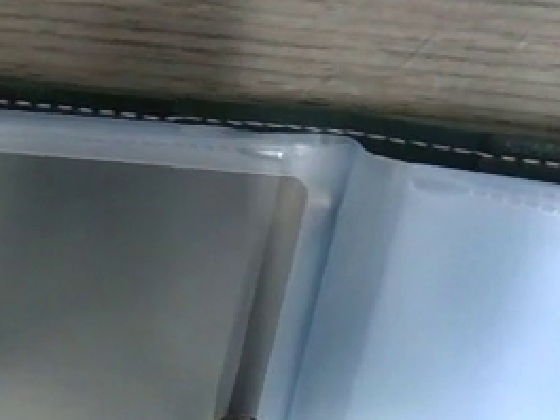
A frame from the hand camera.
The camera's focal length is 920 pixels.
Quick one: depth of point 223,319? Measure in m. Roughly 0.142m.
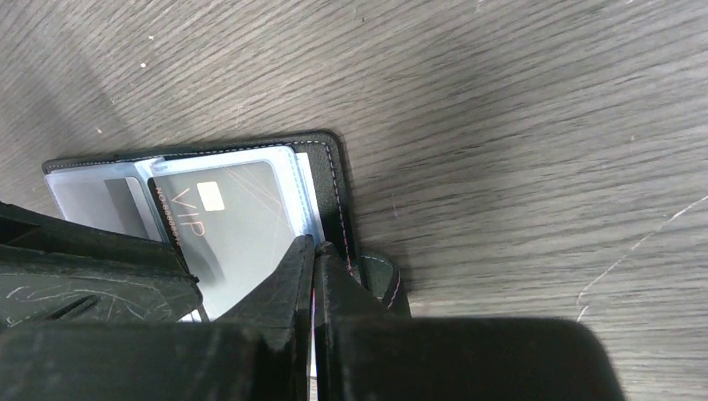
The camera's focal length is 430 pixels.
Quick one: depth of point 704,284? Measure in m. Roughly 0.111m.
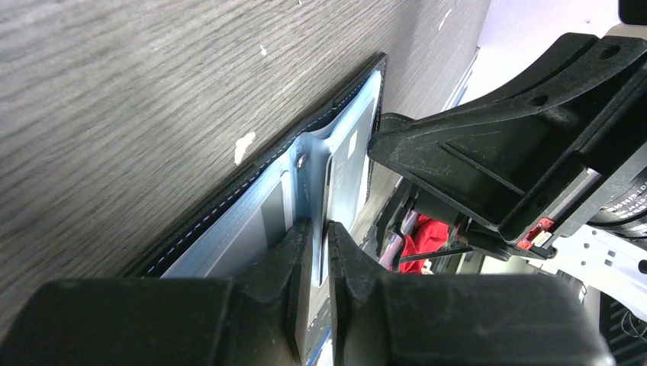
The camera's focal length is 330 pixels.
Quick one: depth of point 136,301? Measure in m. Roughly 0.032m.
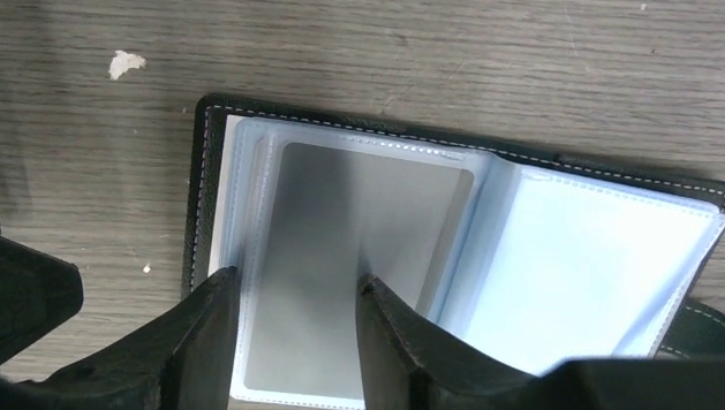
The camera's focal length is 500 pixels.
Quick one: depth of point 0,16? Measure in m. Roughly 0.120m.
